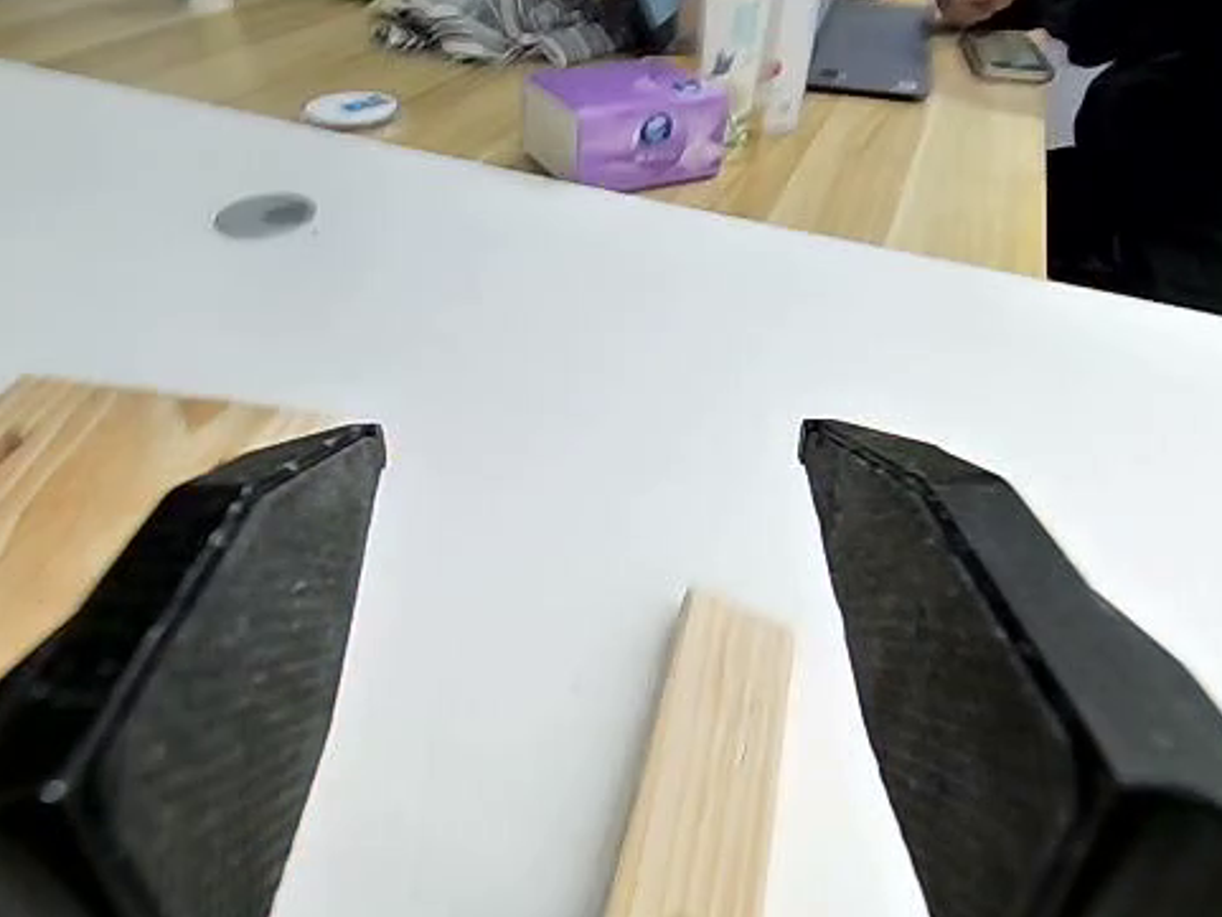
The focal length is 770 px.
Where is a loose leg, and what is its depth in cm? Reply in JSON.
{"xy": [699, 803], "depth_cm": 20.5}
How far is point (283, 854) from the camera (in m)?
0.07
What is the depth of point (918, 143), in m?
0.65
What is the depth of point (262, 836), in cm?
6.8
